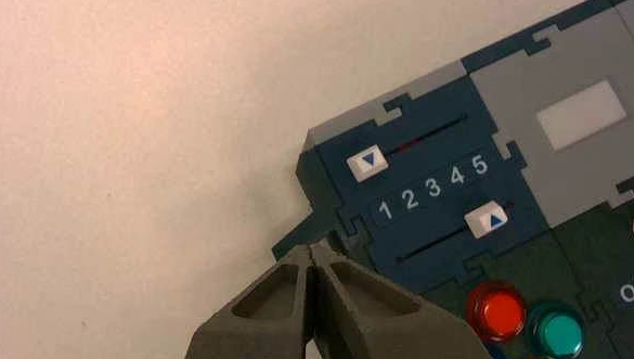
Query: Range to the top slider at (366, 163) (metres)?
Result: 0.252 metres.
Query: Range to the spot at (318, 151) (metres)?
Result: 0.266 metres.
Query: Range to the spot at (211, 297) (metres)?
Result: 0.335 metres.
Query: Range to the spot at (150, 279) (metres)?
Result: 0.333 metres.
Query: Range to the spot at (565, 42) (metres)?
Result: 0.287 metres.
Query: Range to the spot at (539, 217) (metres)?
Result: 0.272 metres.
